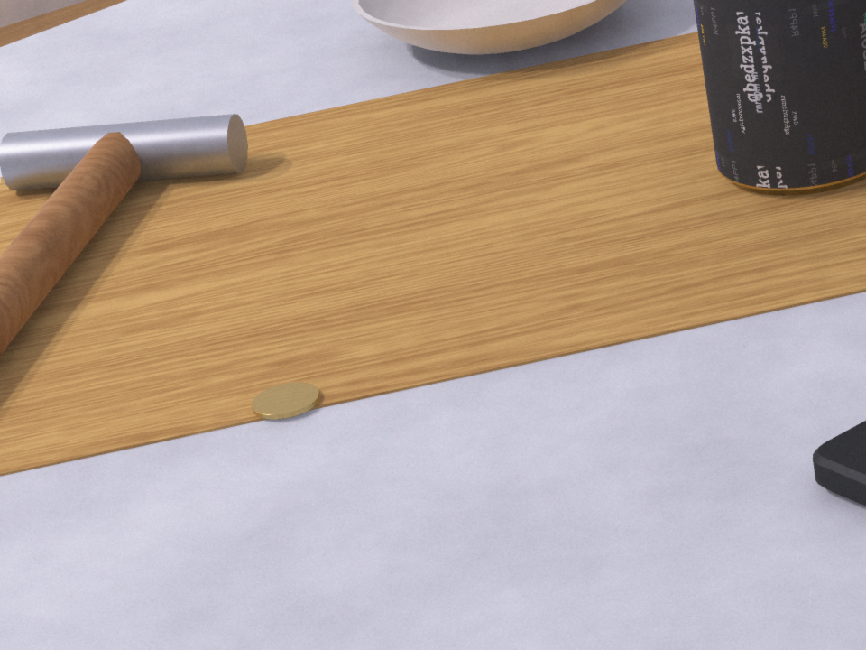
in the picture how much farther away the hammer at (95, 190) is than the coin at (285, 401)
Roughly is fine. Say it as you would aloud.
Eighteen centimetres.

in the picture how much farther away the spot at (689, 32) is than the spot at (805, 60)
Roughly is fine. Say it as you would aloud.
Twenty-three centimetres.

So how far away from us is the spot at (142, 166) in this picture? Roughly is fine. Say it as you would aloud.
One hundred twenty-five centimetres.

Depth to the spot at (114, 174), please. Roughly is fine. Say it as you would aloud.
One hundred twenty-two centimetres.

